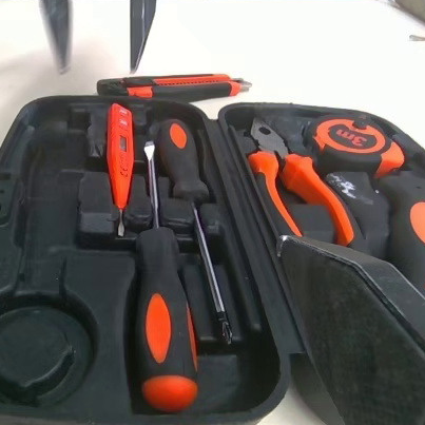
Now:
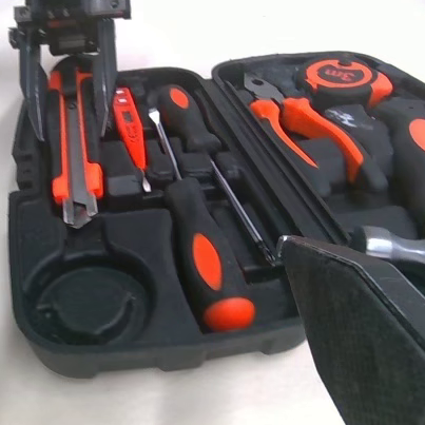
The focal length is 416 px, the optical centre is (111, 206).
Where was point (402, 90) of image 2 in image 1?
[414, 164]
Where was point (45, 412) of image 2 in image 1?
out of view
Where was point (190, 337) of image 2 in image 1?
[118, 414]
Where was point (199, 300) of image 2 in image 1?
[140, 369]
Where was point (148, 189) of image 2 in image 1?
[121, 231]
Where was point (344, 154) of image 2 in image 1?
[335, 228]
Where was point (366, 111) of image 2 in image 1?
[371, 182]
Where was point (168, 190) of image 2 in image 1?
[140, 237]
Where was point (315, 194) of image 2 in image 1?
hidden
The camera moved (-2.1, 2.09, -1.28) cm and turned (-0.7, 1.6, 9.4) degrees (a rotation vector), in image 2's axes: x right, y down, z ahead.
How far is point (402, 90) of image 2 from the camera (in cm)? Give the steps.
Same point in image 1: (414, 164)
Lens distortion: too large to triangulate
Estimated depth ≈ 30.6 cm
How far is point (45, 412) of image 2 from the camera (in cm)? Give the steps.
Same point in image 1: out of view, so can't triangulate
Estimated depth ≈ 16.8 cm
